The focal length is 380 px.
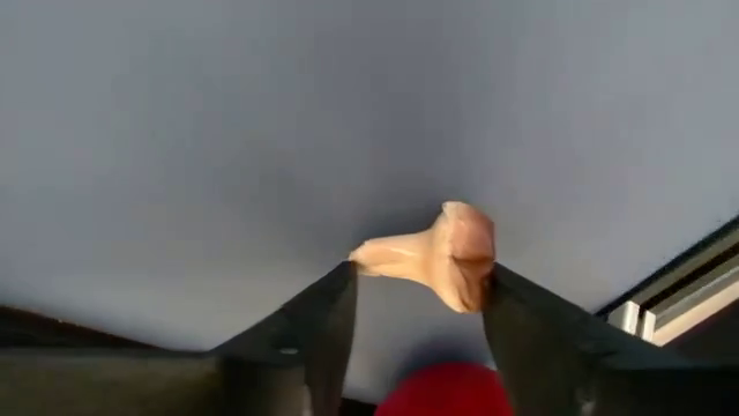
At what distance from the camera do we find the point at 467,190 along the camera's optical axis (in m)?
0.10

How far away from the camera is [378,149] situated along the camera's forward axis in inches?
3.80

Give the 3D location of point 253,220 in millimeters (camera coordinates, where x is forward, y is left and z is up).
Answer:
(106, 34, -2)

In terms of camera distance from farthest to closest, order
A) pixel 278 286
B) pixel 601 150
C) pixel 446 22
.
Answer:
pixel 278 286, pixel 601 150, pixel 446 22

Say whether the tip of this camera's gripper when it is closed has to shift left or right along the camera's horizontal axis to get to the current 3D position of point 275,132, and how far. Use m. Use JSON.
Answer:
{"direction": "left", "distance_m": 0.034}

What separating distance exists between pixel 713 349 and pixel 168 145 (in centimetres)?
20.9

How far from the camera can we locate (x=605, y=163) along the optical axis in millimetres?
102

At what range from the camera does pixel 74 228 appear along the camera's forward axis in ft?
0.33

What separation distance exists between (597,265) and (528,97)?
7.1cm

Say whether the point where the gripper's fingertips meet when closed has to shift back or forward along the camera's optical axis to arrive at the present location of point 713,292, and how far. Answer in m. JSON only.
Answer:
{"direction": "forward", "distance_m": 0.022}

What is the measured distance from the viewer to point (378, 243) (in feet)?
0.33

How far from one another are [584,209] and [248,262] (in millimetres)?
104

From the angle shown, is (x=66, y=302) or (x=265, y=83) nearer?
(x=265, y=83)

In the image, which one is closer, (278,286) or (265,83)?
(265,83)

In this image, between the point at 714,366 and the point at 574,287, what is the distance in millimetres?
107

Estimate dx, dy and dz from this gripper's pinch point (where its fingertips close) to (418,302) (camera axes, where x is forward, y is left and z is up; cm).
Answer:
(1.7, -0.5, -1.1)

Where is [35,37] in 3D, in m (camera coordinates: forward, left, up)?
(0.074, 0.067, 0.035)

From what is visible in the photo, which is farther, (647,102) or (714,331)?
(714,331)

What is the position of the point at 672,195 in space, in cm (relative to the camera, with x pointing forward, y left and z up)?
(11.1, -9.0, 0.5)

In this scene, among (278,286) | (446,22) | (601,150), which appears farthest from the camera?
(278,286)

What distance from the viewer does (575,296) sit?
136mm

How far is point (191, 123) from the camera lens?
8.7cm

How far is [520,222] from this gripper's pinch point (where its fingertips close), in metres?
0.04

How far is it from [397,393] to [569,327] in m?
0.09

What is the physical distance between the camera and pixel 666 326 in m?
0.14

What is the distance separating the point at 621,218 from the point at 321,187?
0.09 m

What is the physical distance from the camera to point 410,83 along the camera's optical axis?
0.283 feet
